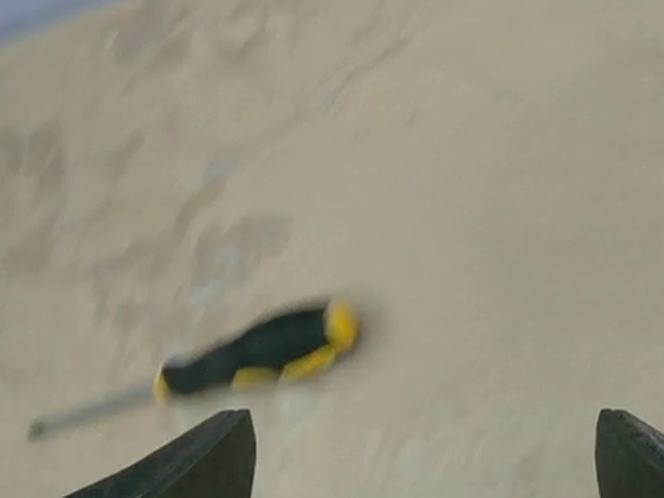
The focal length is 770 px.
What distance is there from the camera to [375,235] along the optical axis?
36.0 centimetres

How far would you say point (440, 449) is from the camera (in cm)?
31.2

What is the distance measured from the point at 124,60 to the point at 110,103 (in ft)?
0.091

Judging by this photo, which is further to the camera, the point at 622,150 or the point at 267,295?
the point at 267,295

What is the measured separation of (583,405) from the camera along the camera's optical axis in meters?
0.288

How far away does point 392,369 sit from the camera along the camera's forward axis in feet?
1.097

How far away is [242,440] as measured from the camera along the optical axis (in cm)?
13.6

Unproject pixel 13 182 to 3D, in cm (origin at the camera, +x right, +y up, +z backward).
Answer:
(-19.2, 3.9, -50.1)

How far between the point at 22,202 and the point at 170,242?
12.4cm

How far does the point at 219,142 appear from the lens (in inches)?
16.81

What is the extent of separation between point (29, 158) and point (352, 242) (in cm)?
24.2

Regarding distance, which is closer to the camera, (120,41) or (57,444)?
(57,444)

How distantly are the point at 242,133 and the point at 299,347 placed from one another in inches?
5.52

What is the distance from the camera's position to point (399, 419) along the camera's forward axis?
32.5cm

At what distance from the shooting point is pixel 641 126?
1.023ft

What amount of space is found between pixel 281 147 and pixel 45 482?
0.698 feet

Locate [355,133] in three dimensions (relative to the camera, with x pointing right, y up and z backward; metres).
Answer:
(0.013, 0.056, -0.384)

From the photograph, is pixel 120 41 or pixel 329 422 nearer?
pixel 329 422

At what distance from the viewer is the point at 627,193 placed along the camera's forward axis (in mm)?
306

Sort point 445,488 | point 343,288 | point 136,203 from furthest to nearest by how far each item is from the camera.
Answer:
point 136,203
point 343,288
point 445,488

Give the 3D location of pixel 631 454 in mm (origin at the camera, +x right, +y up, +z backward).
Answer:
(47, -33, -115)

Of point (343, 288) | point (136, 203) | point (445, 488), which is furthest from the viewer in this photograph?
point (136, 203)

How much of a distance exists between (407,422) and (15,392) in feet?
0.780
